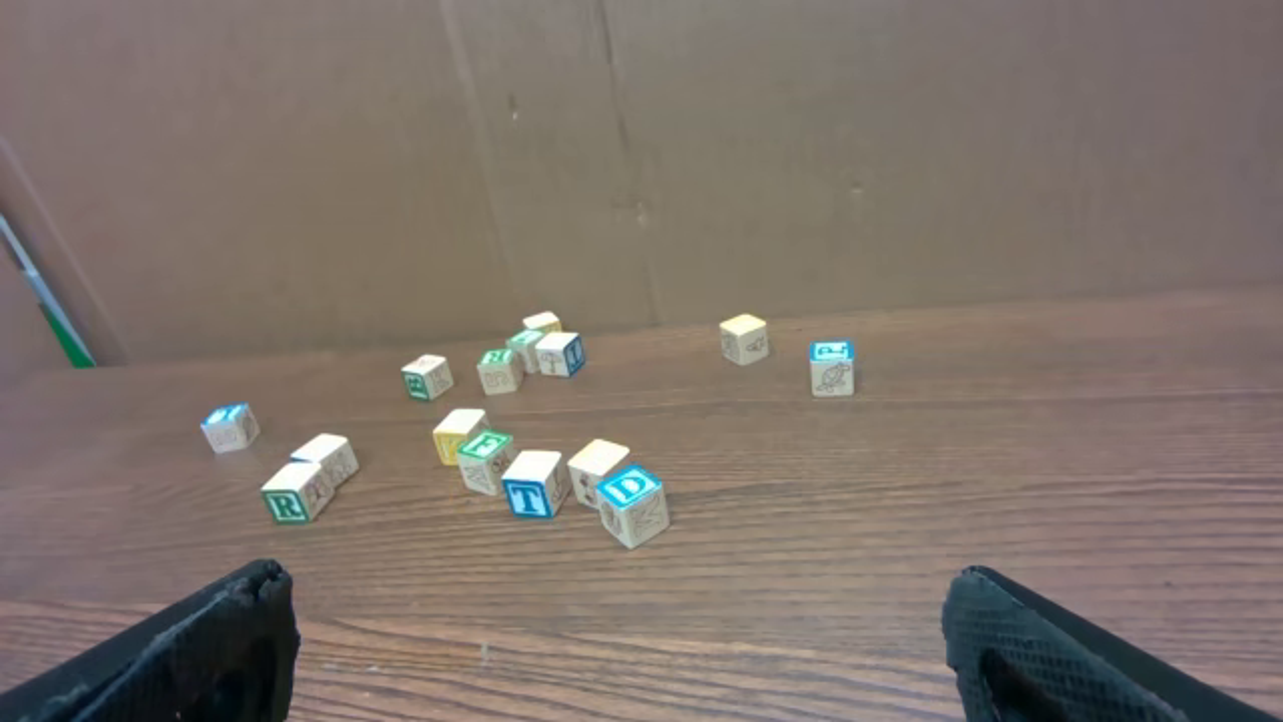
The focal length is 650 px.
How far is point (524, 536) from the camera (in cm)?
39.9
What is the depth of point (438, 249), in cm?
68.8
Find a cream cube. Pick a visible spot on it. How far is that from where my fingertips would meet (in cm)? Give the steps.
Where the fingertips would meet: at (633, 596), depth ≈ 9.5 cm
Cream cube: at (604, 454), depth ≈ 40.8 cm
Ahead = object depth − fingertip depth = 40.8 − 9.5 = 31.3 cm
Right of the fingertips ≈ -1.9 cm
Down from the fingertips ≈ 2.6 cm
Distance = √(ahead² + right² + down²) = √(31.3² + (-1.9)² + 2.6²) = 31.5 cm
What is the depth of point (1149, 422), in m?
0.392
